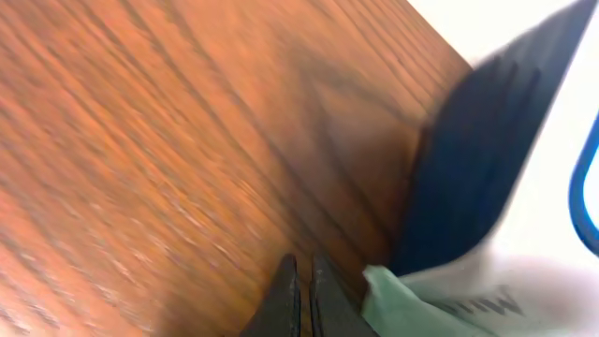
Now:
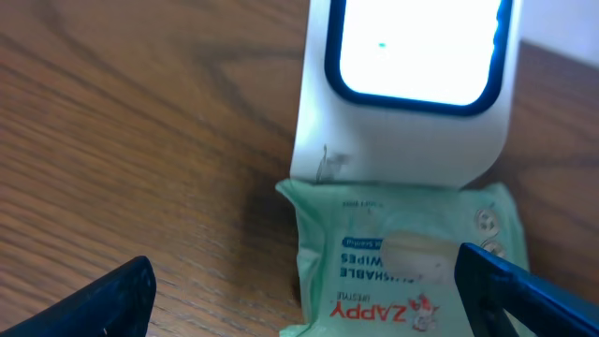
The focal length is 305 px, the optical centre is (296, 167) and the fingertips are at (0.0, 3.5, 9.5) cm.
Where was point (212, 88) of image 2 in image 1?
[300, 107]
